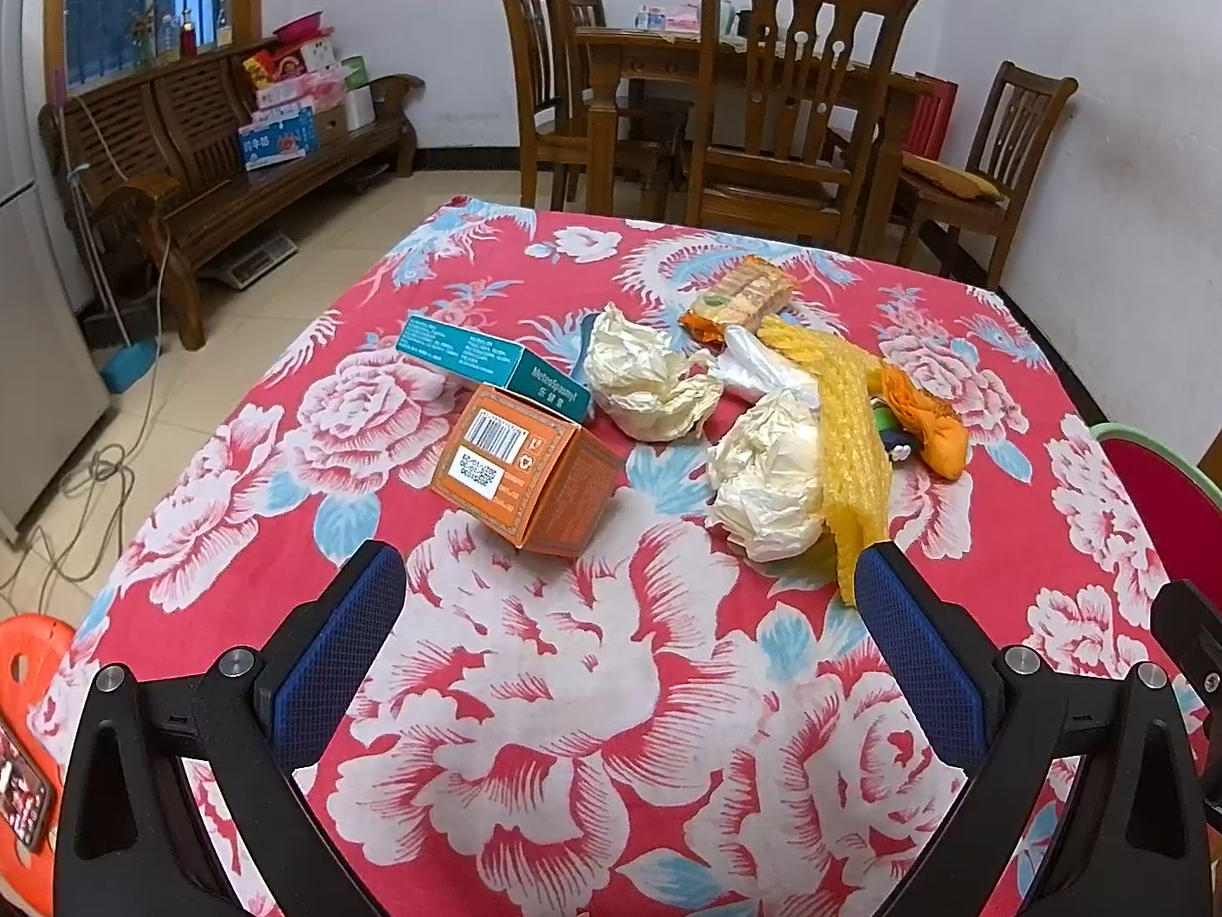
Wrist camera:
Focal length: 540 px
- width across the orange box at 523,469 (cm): 4
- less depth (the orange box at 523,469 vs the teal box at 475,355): orange box
